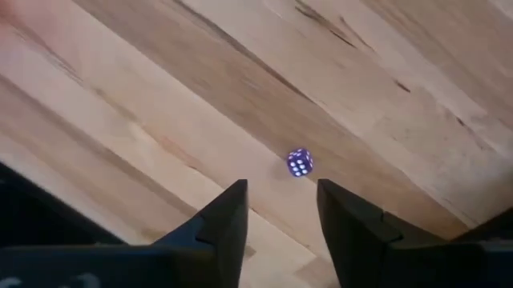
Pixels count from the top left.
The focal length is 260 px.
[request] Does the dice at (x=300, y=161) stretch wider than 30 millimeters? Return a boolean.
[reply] false
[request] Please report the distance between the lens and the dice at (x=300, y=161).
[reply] 17.5 centimeters
